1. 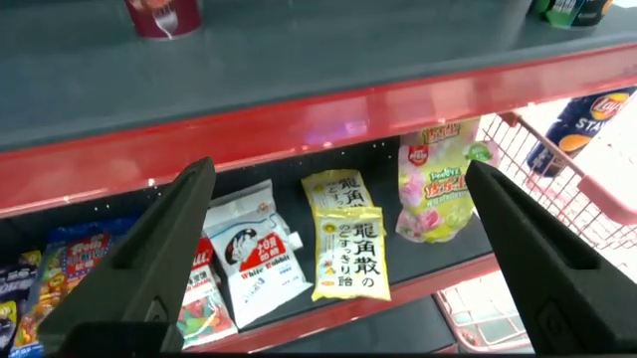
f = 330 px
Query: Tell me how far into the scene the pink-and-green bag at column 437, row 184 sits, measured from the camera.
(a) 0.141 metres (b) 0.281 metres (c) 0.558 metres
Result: (c) 0.558 metres
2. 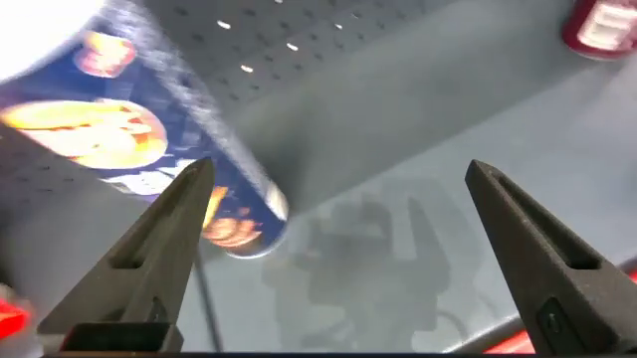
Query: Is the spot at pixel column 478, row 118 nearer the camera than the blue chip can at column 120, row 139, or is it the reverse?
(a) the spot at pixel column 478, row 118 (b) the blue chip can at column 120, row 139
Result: (b) the blue chip can at column 120, row 139
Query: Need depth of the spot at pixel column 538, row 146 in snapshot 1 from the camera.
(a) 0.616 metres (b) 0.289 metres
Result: (a) 0.616 metres
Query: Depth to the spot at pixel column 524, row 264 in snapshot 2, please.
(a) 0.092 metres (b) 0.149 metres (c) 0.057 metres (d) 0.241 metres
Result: (a) 0.092 metres
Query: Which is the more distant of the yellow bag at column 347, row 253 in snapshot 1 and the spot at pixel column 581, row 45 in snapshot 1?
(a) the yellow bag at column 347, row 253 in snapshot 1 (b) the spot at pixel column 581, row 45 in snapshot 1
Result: (a) the yellow bag at column 347, row 253 in snapshot 1
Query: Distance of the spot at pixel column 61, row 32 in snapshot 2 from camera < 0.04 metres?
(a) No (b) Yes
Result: (a) No
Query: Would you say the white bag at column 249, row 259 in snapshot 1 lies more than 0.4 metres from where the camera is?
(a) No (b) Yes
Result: (b) Yes
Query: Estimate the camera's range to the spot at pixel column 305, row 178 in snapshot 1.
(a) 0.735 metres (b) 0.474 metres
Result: (a) 0.735 metres
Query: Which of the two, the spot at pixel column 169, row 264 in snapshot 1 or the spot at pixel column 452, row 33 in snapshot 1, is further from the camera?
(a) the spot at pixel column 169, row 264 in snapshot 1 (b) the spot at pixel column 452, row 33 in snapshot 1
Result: (b) the spot at pixel column 452, row 33 in snapshot 1
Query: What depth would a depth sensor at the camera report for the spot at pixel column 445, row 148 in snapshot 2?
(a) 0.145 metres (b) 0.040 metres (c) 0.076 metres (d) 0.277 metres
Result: (d) 0.277 metres
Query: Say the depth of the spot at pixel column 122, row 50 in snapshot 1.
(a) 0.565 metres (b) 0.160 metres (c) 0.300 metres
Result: (c) 0.300 metres
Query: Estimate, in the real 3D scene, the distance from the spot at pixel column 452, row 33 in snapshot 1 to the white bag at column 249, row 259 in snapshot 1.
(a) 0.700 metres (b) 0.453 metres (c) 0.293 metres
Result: (b) 0.453 metres
